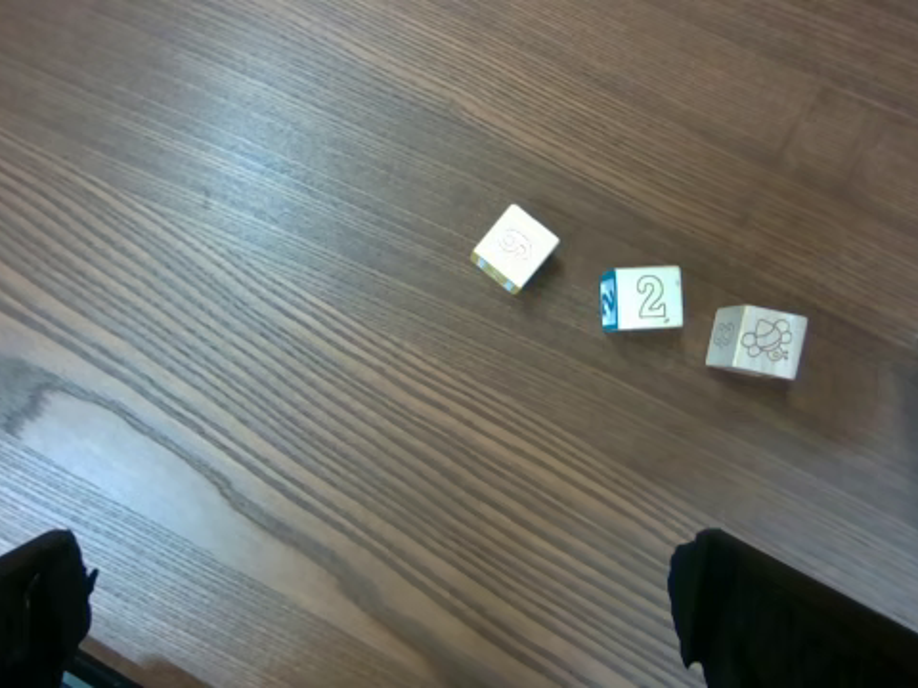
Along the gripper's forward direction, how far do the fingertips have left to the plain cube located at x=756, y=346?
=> 186 millimetres
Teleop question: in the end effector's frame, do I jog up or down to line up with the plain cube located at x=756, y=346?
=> down
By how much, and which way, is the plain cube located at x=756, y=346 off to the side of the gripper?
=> right 170 millimetres
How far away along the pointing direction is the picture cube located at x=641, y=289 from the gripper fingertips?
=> 203 millimetres
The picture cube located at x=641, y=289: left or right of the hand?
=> right
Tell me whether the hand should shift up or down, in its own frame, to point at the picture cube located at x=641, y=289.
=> down
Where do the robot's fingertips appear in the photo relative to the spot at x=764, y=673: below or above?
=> above
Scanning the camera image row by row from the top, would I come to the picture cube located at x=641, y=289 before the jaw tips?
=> yes
